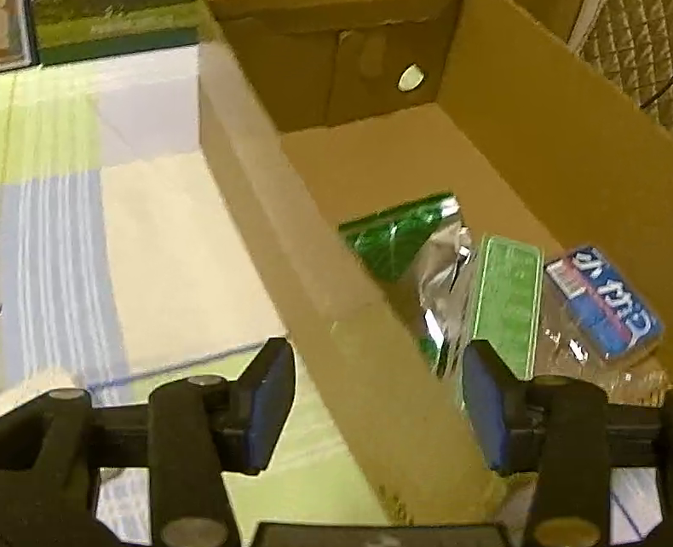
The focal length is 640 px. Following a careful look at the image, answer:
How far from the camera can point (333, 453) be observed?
0.326 meters

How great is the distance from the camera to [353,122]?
0.499 meters

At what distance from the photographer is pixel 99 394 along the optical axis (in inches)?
12.94

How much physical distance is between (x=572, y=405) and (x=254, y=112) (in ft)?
0.800

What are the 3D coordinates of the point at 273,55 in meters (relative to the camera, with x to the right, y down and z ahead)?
(-0.045, -0.148, 0.418)

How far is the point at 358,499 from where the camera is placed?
0.311m

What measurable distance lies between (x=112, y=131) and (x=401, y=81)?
9.11 inches

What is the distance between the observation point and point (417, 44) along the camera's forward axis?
466mm

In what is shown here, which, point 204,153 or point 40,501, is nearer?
point 40,501

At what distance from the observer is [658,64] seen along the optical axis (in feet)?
2.401

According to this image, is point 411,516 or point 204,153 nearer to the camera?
point 411,516

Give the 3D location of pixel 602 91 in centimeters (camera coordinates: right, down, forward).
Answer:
(16.4, -11.0, 35.8)

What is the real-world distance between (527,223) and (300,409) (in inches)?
8.78

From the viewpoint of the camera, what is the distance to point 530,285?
275mm

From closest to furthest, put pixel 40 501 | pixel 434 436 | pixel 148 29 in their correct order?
pixel 40 501, pixel 434 436, pixel 148 29

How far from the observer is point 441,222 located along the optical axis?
0.377 metres

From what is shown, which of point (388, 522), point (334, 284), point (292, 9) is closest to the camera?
point (334, 284)

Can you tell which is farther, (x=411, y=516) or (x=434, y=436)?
(x=411, y=516)

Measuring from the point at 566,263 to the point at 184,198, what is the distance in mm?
256

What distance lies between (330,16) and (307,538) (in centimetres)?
40.1

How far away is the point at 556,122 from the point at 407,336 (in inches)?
10.15

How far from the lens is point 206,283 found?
0.386 m

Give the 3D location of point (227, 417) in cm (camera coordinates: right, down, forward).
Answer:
(-1.8, 2.4, 10.4)
